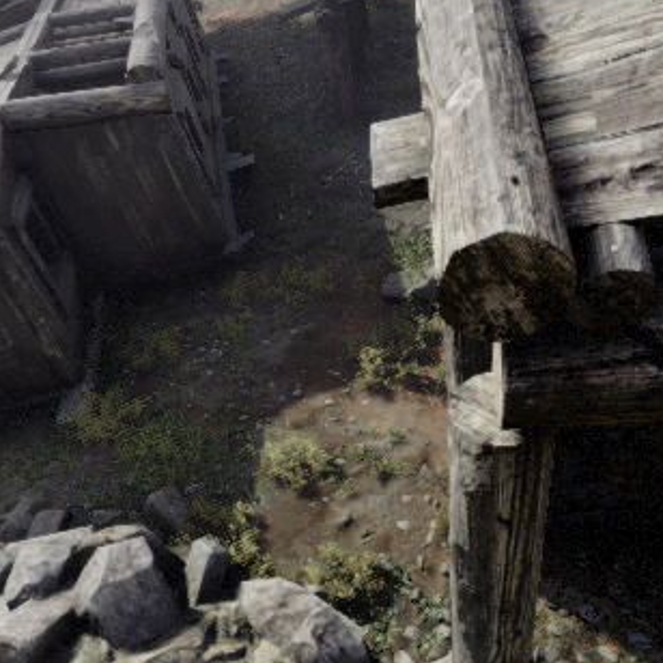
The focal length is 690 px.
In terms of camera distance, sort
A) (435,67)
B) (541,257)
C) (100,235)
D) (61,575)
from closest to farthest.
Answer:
(541,257), (435,67), (61,575), (100,235)

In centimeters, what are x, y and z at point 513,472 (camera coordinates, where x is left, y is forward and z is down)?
(-70, 290, 58)

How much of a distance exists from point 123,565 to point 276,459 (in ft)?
7.92

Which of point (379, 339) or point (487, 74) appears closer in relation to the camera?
point (487, 74)

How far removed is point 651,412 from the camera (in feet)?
8.47

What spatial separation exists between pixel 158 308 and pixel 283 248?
2.24 metres

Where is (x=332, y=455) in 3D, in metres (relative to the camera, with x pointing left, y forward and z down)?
(0.03, 7.57, 1.37)

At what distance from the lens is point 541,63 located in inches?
121

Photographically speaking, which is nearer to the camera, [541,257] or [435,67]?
[541,257]

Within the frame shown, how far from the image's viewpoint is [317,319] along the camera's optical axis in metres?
9.66

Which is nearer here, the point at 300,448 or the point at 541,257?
the point at 541,257

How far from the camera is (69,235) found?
10.3m

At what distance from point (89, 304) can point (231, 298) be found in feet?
6.96

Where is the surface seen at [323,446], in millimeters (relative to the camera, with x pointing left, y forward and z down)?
(123, 7779, 1311)

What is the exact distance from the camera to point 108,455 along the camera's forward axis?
8218 mm

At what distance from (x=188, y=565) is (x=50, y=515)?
2050mm

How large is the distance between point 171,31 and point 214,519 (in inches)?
373

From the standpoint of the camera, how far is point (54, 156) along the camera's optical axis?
31.9ft

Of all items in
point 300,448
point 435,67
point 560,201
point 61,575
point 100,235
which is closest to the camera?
point 560,201

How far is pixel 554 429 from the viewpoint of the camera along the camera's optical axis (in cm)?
289

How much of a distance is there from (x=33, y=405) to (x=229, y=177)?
593 cm

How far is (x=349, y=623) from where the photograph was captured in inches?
214

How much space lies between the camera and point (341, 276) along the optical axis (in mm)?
10351
